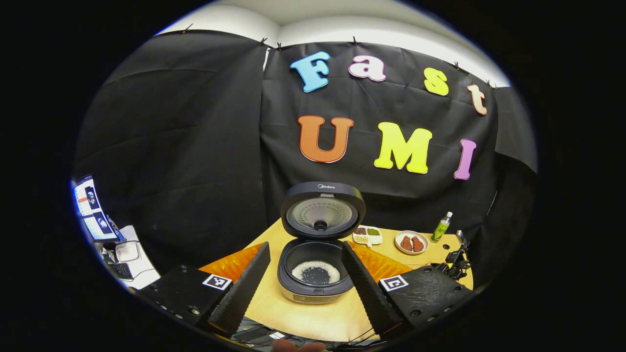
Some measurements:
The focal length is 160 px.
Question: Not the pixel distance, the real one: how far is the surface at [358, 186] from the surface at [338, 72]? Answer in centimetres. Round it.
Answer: approx. 79 cm

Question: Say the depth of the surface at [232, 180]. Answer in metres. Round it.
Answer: approx. 0.82 m

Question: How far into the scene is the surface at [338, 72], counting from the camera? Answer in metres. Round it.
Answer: approx. 0.72 m

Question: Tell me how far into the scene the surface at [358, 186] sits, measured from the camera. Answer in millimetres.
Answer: approx. 867 mm

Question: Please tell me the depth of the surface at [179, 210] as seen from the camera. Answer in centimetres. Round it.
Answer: approx. 56 cm

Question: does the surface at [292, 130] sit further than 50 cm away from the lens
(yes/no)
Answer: yes

